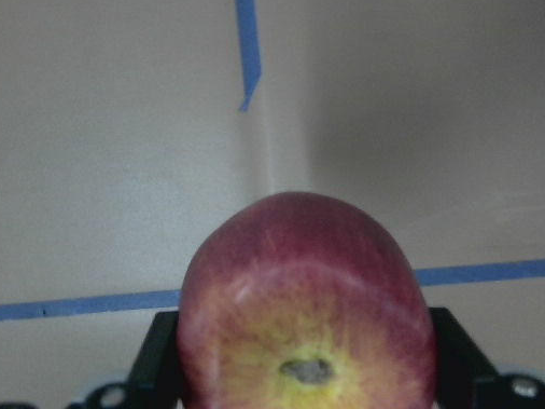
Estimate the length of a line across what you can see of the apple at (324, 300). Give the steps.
Actual span ≈ 6.6 cm
Edge pixels: (180, 300), (423, 300)
Span in the image = 423 - 180 = 243 px
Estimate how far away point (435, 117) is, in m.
0.254
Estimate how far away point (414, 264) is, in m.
0.267
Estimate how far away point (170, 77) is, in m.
0.264
